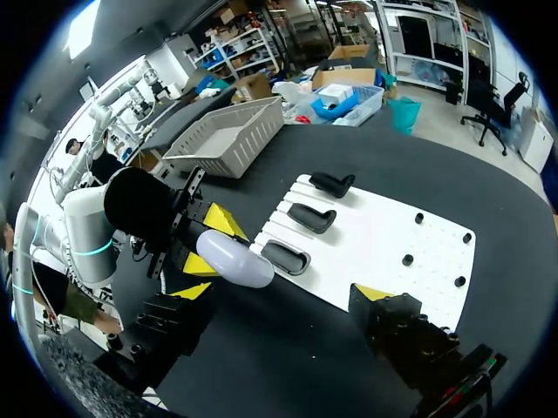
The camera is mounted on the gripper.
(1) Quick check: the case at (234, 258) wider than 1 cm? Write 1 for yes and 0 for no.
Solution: 1
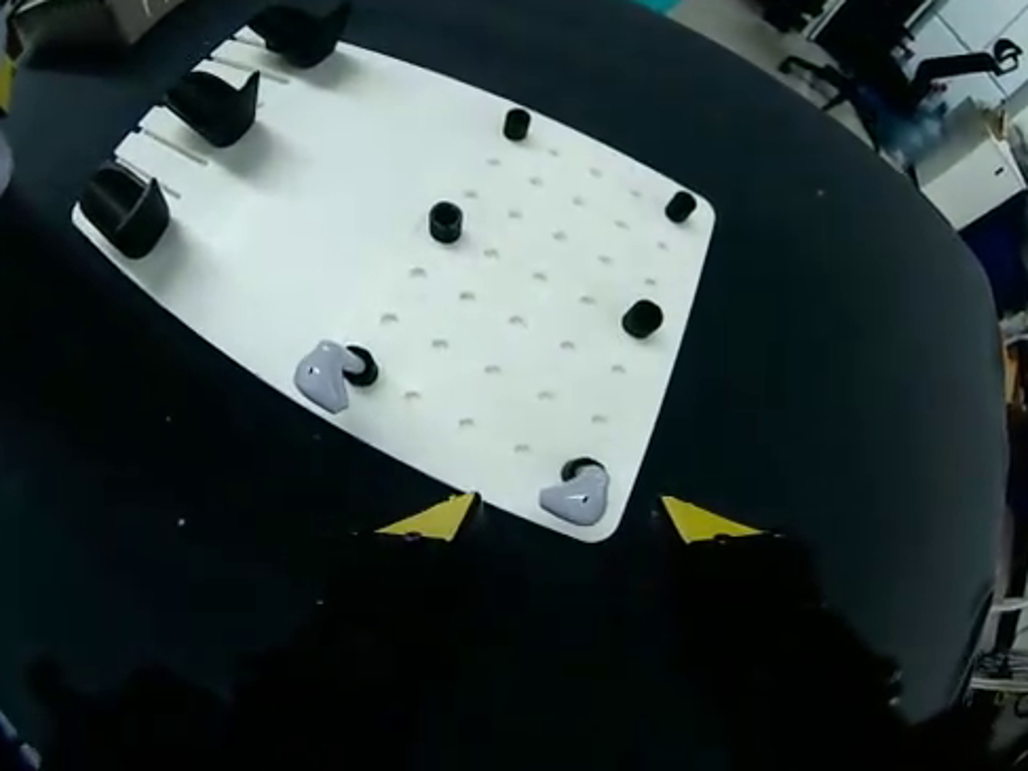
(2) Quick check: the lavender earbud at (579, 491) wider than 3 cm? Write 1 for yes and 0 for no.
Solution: 0
